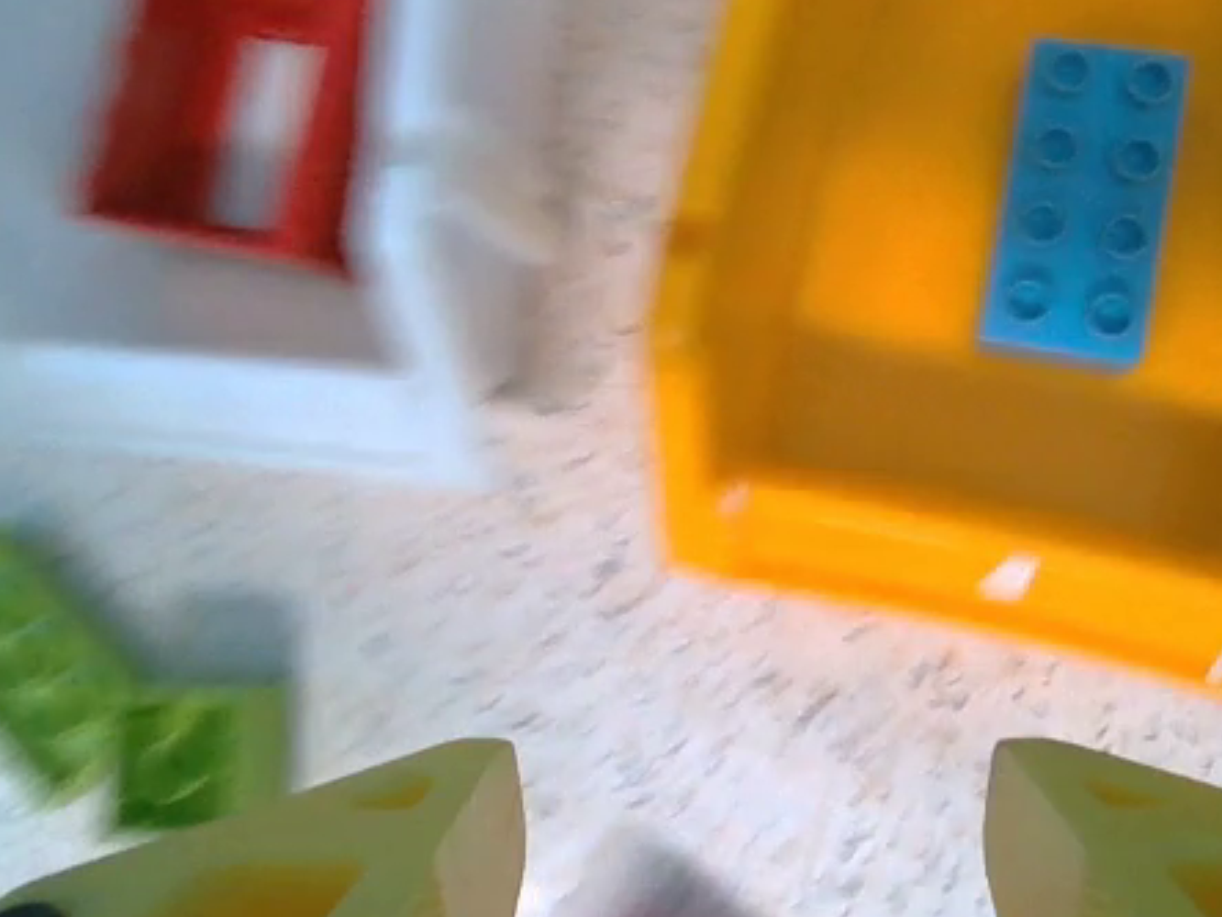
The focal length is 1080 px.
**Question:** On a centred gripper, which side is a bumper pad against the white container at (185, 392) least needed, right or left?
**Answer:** right

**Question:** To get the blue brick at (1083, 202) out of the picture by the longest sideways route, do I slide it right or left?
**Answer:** left

